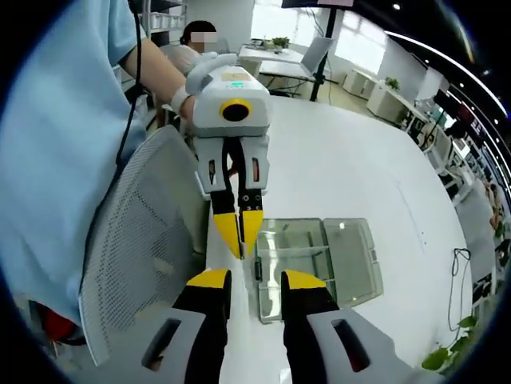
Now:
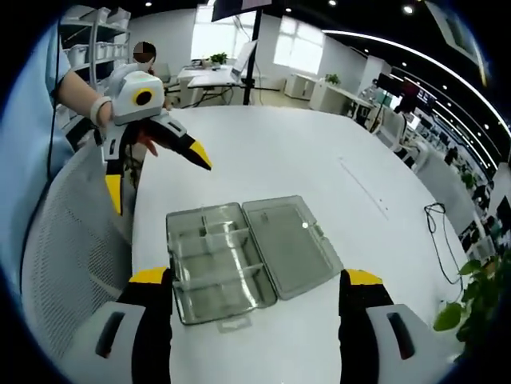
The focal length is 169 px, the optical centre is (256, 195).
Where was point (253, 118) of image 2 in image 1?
[321, 120]
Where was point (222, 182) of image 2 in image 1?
[299, 189]
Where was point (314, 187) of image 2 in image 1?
[375, 209]
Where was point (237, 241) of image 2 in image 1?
[311, 252]
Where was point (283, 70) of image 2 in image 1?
[344, 63]
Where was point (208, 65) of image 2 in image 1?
[270, 47]
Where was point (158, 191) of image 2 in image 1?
hidden
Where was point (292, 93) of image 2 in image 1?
[351, 89]
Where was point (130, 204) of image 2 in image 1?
hidden
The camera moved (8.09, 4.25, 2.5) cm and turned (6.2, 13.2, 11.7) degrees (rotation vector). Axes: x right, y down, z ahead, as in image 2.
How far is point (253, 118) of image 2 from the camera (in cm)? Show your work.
Match in image 1: (321, 120)
Lens distortion: too large to triangulate
Depth by eye ≈ 61.7 cm
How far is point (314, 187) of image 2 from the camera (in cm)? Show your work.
Match in image 1: (375, 209)
Lens distortion: too large to triangulate
Depth by eye ≈ 38.0 cm
